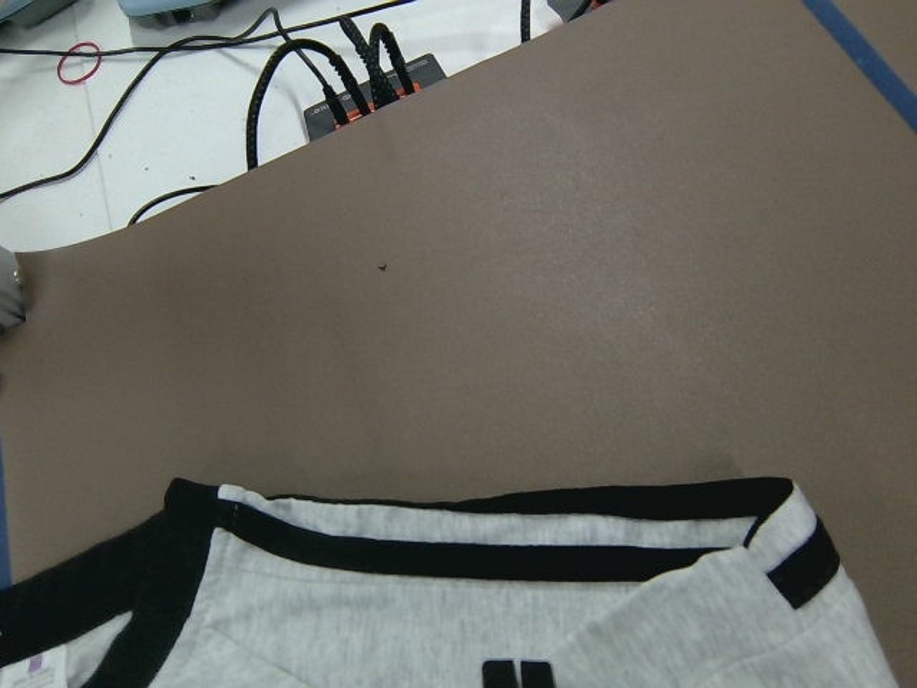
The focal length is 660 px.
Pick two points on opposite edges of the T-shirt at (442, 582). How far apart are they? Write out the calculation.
Physical size: about 28.8 cm
Endpoints: (22, 582), (850, 582)
Size in pixels = 850 - 22 = 828 px
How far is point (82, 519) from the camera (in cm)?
26.3
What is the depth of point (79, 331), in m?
0.297
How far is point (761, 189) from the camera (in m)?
0.259
